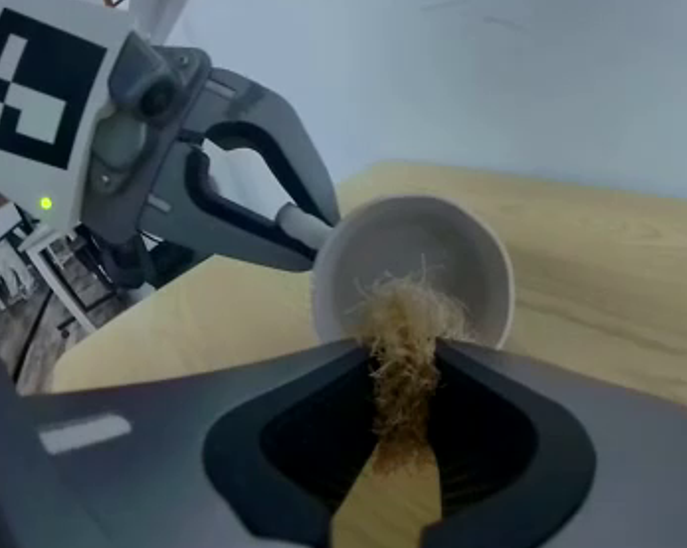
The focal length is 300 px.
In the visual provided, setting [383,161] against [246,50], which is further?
[246,50]

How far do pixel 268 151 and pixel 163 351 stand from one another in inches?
11.05

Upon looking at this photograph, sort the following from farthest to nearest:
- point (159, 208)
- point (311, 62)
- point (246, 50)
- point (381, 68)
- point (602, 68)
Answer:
1. point (246, 50)
2. point (311, 62)
3. point (381, 68)
4. point (602, 68)
5. point (159, 208)

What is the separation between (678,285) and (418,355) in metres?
0.252

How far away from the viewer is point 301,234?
0.168 meters

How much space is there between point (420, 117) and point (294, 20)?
0.346 meters

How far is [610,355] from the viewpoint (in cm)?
16.0

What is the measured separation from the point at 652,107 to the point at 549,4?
0.160 metres

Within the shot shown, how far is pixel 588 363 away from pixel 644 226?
0.576 feet

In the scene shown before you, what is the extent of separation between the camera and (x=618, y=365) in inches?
6.03

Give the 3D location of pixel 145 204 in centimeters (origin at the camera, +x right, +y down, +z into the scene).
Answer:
(-9.8, -2.9, 13.7)

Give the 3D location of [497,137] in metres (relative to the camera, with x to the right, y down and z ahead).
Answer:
(0.207, -0.179, 0.337)

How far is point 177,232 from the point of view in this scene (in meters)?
0.147

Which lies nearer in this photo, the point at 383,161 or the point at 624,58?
the point at 624,58

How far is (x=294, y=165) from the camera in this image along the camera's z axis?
0.156 meters

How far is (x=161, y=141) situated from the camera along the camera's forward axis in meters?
0.127

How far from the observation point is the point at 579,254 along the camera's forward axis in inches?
8.90

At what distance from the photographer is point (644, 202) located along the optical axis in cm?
22.3

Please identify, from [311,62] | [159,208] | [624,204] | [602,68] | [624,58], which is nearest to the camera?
[159,208]

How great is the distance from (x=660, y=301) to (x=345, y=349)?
0.249 meters

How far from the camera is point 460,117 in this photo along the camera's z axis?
1.181 feet

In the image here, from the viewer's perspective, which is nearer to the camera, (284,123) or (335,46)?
(284,123)

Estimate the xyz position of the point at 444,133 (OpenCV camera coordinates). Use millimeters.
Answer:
(150, -210, 398)
